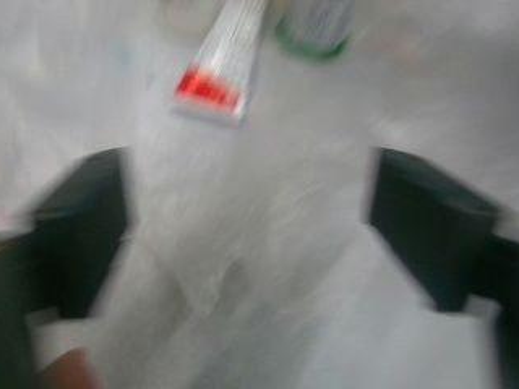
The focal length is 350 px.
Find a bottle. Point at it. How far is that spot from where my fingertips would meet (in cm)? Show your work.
Where the fingertips would meet: pixel (247, 179), depth: about 10.8 cm
Bottle: pixel (313, 25), depth: about 18.3 cm
Forward = object depth - fingertip depth = 18.3 - 10.8 = 7.5 cm
Right of the fingertips: about 3.8 cm
Down from the fingertips: about -8.4 cm
Distance = sqrt(forward^2 + right^2 + down^2) = sqrt(7.5^2 + 3.8^2 + (-8.4)^2) = 11.9 cm
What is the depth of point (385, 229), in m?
0.09
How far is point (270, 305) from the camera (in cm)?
12.2
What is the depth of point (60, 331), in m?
0.11
